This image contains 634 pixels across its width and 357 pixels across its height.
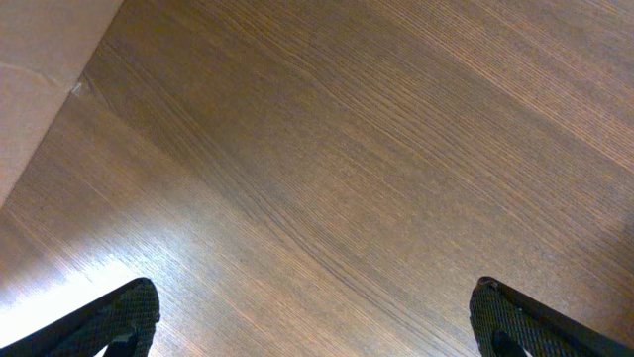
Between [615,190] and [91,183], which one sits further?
[91,183]

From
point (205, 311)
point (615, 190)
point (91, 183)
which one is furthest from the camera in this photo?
point (91, 183)

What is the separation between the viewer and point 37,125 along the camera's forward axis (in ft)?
1.391

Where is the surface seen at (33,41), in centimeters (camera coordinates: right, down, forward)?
(-32.5, -15.8, 36.4)

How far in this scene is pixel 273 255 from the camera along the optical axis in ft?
1.245

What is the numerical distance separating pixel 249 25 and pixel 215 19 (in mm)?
45

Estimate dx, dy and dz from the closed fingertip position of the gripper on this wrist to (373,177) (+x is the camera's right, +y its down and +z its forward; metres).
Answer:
(0.063, -0.037, 0.263)

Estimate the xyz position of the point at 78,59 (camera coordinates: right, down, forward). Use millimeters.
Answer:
(-312, -156, 415)

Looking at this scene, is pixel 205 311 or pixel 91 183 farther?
pixel 91 183

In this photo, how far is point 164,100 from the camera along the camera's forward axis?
40.3 centimetres

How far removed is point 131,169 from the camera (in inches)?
16.24

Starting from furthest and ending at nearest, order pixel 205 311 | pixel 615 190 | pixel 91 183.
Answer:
pixel 91 183 > pixel 205 311 > pixel 615 190

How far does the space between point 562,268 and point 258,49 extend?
1.341 ft

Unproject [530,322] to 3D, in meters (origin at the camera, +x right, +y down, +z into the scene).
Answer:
(0.047, 0.031, 0.070)

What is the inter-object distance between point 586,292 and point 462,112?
0.726 feet

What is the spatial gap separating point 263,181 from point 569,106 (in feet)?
1.099

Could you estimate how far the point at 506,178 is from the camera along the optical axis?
33.5 centimetres

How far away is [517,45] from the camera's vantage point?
0.332 metres

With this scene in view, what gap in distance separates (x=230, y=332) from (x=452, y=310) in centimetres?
26.0

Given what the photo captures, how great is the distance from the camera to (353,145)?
1.189 ft

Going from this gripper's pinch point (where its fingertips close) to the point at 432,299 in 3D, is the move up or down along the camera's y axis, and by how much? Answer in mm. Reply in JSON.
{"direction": "down", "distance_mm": 97}

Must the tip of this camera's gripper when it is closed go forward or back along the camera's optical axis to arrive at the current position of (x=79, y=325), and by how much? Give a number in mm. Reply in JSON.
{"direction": "back", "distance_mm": 30}

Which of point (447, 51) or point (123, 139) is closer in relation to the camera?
point (447, 51)

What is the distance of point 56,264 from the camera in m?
0.438

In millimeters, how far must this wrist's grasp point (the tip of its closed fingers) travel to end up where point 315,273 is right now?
286

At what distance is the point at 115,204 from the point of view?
418mm

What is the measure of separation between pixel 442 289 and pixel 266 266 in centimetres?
19.9
